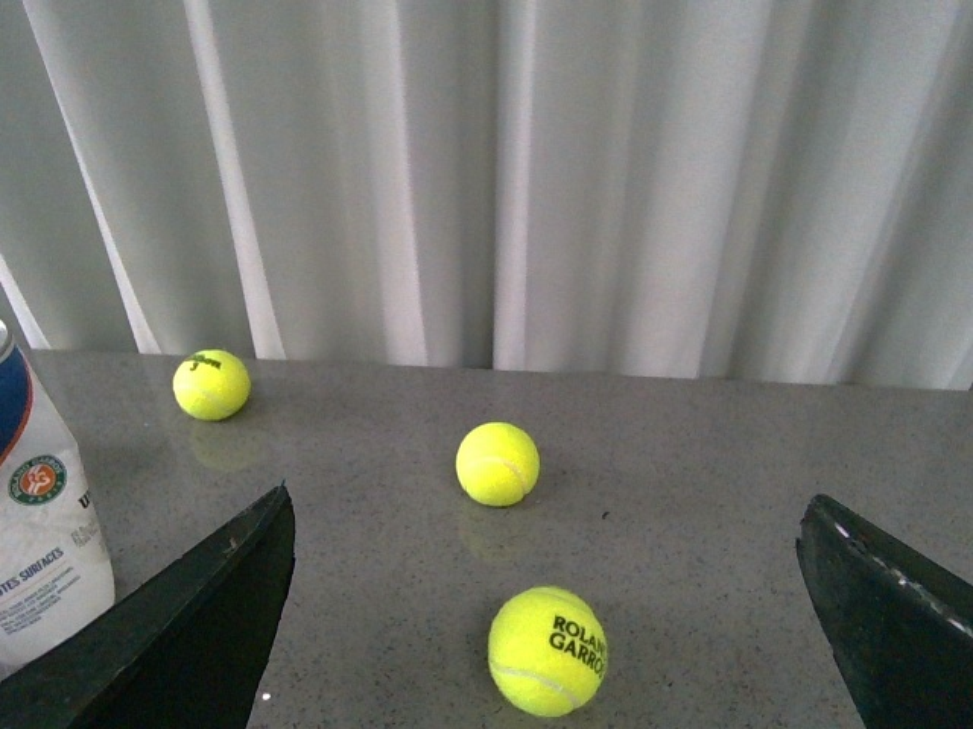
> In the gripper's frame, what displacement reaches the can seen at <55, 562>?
left by 25.1 centimeters, down by 19.2 centimeters, forward by 16.1 centimeters
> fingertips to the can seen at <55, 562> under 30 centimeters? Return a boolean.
false
